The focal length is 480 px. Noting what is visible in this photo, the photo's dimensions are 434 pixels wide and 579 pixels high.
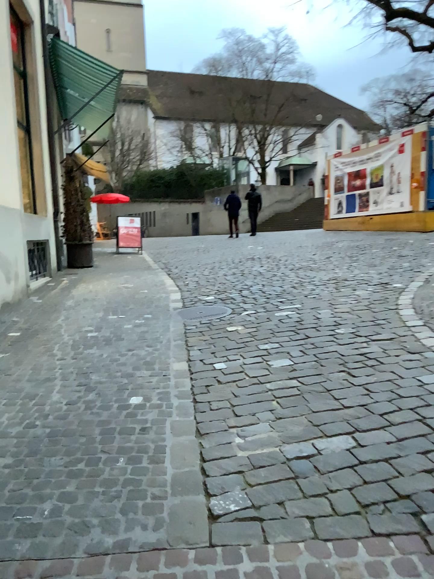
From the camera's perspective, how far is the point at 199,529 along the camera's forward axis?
188cm

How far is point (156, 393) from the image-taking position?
3199mm

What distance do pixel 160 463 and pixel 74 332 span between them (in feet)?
8.62

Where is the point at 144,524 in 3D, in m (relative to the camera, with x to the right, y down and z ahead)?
(-0.28, 0.96, 1.90)

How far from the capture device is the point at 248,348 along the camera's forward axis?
4.11 metres

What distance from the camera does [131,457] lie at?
95.0 inches

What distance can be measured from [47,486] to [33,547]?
397 millimetres

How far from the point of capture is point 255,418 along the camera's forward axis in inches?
110

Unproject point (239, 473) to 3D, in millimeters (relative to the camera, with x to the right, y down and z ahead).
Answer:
(111, 890, 2250)

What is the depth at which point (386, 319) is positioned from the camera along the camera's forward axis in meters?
4.73

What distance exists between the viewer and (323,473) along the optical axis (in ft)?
7.27

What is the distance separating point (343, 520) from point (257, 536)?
36cm

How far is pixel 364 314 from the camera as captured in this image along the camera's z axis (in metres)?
4.95

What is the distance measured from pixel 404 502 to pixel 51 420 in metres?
1.95

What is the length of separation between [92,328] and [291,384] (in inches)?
92.8

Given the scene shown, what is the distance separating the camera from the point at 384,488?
6.86 feet

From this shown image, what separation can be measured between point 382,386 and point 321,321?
1.69 metres

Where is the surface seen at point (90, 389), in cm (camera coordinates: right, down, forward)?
(-87, 73, 330)
